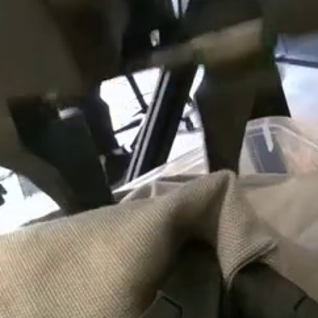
Can you estimate how far the spot at pixel (225, 230) is from the spot at pixel (260, 24)? Use centimeters. A rough figure will do. Answer in a sentence.

The spot at pixel (260, 24) and the spot at pixel (225, 230) are 7 centimeters apart.

In terms of distance to the camera, which is greater: the spot at pixel (171, 295) or the spot at pixel (225, 230)? Answer in a sentence.

Between the spot at pixel (171, 295) and the spot at pixel (225, 230), the greater distance from the camera belongs to the spot at pixel (225, 230).

The spot at pixel (188, 60) is it farther from camera than the spot at pixel (73, 166)? (Y/N)

N

